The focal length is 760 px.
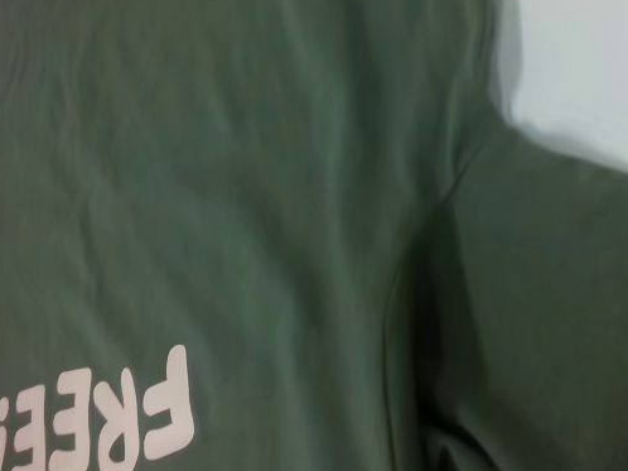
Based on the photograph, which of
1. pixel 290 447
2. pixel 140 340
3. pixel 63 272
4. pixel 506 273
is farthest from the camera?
pixel 63 272

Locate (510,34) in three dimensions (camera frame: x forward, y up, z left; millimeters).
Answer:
(271, 71, -69)

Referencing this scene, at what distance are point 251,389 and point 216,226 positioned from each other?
0.263 feet

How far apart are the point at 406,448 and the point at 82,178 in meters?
0.28

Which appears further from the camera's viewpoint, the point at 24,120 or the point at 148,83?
the point at 24,120

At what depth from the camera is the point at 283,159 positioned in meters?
0.33

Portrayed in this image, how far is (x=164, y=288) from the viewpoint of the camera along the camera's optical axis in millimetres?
369

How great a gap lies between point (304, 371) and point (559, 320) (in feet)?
0.33

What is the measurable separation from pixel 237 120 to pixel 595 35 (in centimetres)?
17.0

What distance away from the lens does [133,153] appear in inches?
16.33

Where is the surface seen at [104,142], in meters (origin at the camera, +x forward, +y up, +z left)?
(0.437, 0.053, 0.118)

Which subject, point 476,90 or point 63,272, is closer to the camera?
point 476,90

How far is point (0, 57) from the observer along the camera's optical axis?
0.56 m

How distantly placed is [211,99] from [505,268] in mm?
187

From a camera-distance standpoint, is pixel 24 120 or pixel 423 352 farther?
pixel 24 120

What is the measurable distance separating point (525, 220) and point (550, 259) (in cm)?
1.6

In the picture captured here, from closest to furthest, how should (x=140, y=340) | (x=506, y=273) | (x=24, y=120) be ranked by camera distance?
1. (x=506, y=273)
2. (x=140, y=340)
3. (x=24, y=120)

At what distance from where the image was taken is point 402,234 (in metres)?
0.28

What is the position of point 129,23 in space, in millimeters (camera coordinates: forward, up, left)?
(449, 122, 106)

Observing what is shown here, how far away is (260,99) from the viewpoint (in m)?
0.35

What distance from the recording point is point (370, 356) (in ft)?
0.88

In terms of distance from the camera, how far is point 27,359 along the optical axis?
17.34 inches

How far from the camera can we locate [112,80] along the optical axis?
0.45m
